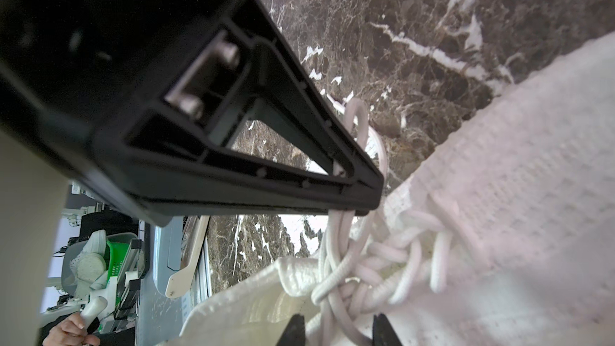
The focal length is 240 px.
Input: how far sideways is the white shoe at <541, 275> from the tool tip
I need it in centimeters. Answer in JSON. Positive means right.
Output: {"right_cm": 7.0}
